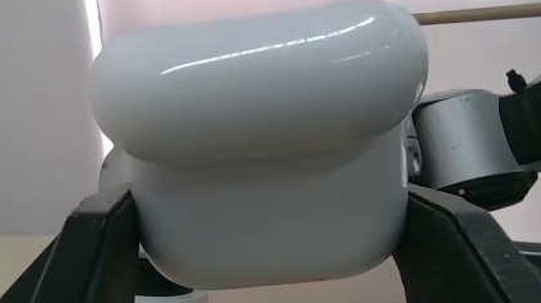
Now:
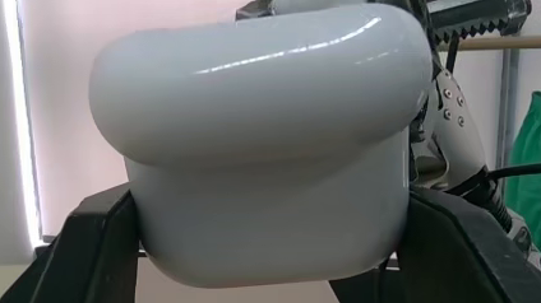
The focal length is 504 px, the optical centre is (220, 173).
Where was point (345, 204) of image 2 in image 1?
moved
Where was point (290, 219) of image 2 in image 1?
moved
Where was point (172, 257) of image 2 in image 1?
on the gripper
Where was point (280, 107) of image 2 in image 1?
moved
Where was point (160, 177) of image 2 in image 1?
on the gripper
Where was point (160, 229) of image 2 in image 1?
on the gripper
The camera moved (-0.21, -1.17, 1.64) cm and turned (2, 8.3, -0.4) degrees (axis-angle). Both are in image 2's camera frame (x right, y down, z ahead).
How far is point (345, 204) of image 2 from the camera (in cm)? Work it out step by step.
In image 1: it moved, so can't triangulate
Depth by eye ≈ 8.8 cm
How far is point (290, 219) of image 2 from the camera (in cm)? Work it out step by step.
In image 1: it moved, so can't triangulate
Depth by eye ≈ 9.1 cm
